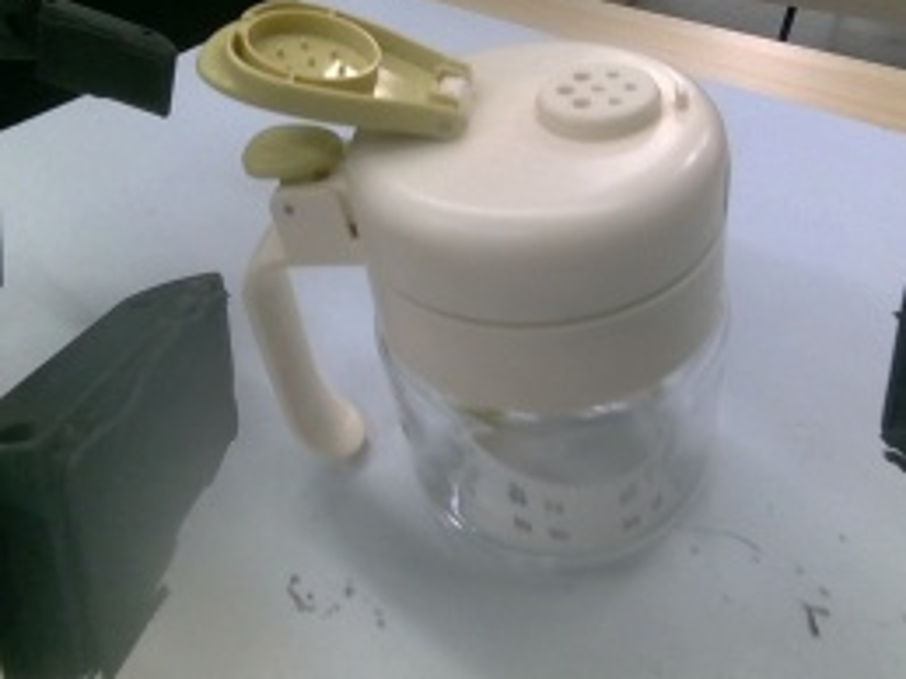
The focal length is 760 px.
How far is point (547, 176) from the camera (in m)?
0.137
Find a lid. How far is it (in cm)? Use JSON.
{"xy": [536, 218], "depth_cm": 13.0}
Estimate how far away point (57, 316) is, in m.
0.304
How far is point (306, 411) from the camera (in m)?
0.210
